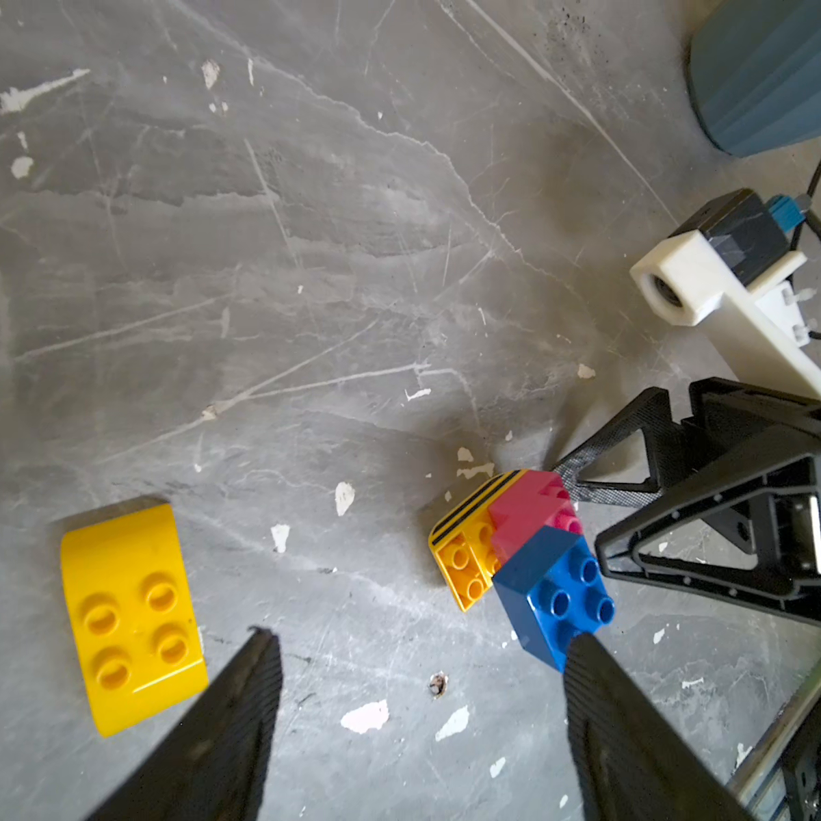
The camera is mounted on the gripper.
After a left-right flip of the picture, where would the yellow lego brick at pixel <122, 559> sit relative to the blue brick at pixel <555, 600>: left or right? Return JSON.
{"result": "right"}
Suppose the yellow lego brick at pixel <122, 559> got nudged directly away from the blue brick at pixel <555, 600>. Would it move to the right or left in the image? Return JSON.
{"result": "left"}
